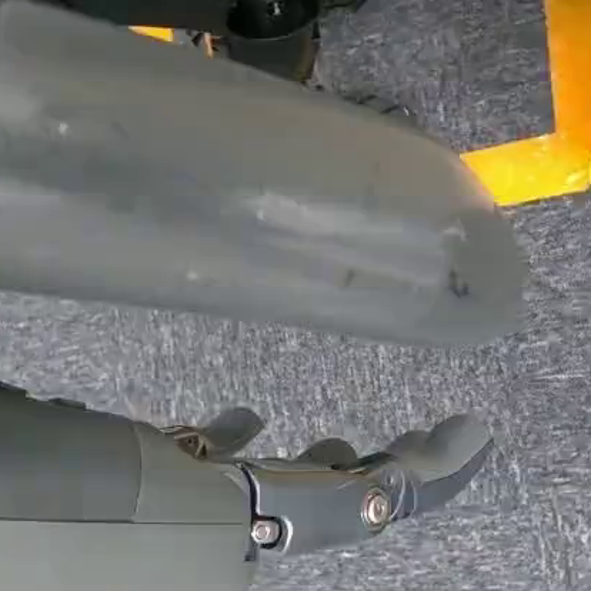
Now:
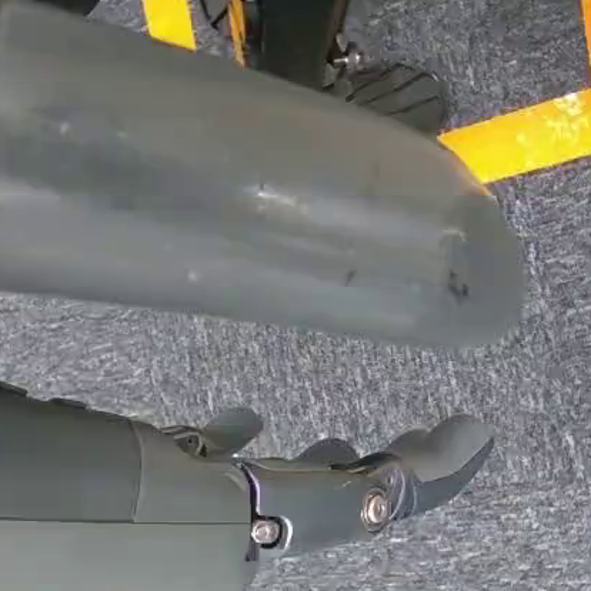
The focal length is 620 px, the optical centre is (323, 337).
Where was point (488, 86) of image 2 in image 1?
[457, 123]
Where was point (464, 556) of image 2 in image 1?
[411, 573]
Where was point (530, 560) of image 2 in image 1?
[473, 580]
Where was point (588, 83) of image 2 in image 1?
[551, 128]
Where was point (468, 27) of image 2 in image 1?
[441, 64]
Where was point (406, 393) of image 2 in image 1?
[363, 414]
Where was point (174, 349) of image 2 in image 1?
[140, 356]
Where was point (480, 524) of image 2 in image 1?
[427, 544]
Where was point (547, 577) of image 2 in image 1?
out of view
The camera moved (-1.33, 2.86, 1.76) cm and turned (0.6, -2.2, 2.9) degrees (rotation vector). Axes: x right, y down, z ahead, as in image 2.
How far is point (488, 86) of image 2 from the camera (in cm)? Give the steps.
In image 1: (457, 123)
Lens distortion: small
Corrected for the turn = (457, 123) rotated by (-0.6, 2.2, -2.9) degrees = (471, 121)
Disparity in y = 121 - 86 = 35 px
Pixels from centre = 121 - 337 = -216 px
Depth = (focal length * move down - pixels from centre * move ahead) / disparity = (620 * 2.86 - (-216) * 1.76) / 35 = (1773.2 - (-380.16)) / 35 = 2153.36 / 35 = 61.5 cm
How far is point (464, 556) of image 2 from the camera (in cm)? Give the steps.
In image 1: (411, 573)
Lens distortion: small
Corrected for the turn = (411, 573) rotated by (-0.6, 2.2, -2.9) degrees = (448, 577)
Disparity in y = 577 - 556 = 21 px
Pixels from centre = 577 - 337 = 240 px
Depth = (focal length * move down - pixels from centre * move ahead) / disparity = (620 * 2.86 - 240 * 1.76) / 21 = (1773.2 - 422.4) / 21 = 1350.8 / 21 = 64.3 cm
